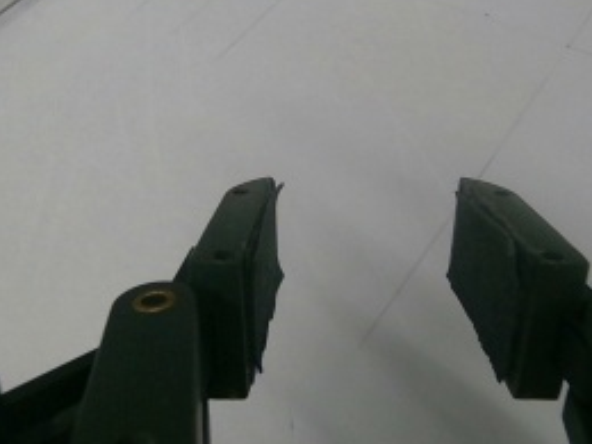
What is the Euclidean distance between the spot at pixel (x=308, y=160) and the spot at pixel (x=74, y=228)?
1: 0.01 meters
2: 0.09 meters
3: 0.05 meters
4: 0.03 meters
2: 0.09 meters
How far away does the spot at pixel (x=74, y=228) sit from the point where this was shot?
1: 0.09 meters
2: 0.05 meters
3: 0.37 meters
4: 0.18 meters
4: 0.18 meters
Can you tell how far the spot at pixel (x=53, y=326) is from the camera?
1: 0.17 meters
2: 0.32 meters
1: 0.17 meters
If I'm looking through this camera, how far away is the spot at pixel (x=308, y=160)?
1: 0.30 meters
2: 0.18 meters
2: 0.18 meters
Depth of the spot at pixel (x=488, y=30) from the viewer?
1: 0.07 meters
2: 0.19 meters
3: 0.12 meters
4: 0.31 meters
2: 0.19 meters
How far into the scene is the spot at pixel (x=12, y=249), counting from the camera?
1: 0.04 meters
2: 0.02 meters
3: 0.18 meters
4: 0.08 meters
3: 0.18 meters
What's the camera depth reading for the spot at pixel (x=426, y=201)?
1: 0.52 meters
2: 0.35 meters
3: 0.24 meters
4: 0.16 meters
4: 0.16 meters
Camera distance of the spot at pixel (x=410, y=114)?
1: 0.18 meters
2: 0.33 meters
1: 0.18 meters
